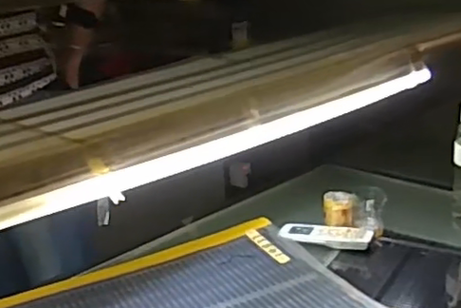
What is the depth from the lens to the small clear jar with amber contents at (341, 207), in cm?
110.7
